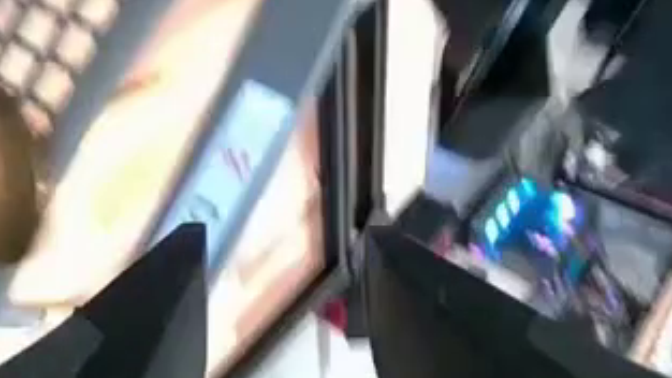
does the camera sit more than 500 cm from the surface at (546, 235)
Format: JSON
Answer:
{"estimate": false}
What is the distance between the camera and the surface at (301, 284)? Measure in cm. Format: JSON
Answer:
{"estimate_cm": 68.0}
What's the range from the camera to the surface at (570, 308)? Measure in cm. Format: JSON
Answer:
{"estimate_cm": 348.9}
Quick one: depth of the surface at (529, 267)? Measure in cm. Format: JSON
Answer:
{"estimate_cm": 353.0}
Ranking the surface at (301, 280) and the surface at (501, 99) by distance from the camera, which comes out farther? Format: JSON
Answer:
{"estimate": "surface at (301, 280)"}
